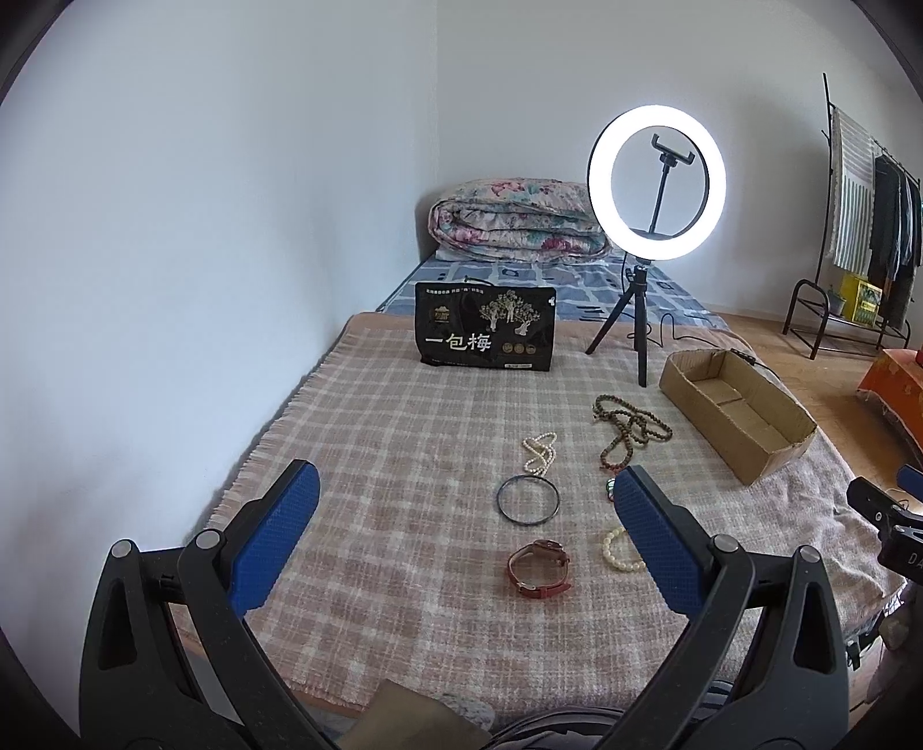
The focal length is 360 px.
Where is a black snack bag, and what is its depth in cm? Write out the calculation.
Location: (485, 326)
Edges: (414, 321), (554, 330)
Span in pixels = sqrt((554 - 414)^2 + (330 - 321)^2) = 140 px
Actual span ≈ 23.7 cm
Distance from the camera = focal length * actual span / span in pixels = 360 * 23.7 / 140 = 60.9 cm
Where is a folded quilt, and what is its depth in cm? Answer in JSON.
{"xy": [520, 222], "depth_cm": 126.4}
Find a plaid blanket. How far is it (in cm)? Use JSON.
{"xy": [404, 462], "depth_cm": 42.5}
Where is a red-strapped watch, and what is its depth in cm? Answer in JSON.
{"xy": [540, 569], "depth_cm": 29.6}
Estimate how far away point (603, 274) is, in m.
1.202
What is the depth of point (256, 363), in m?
0.465
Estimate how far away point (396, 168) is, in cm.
98.5
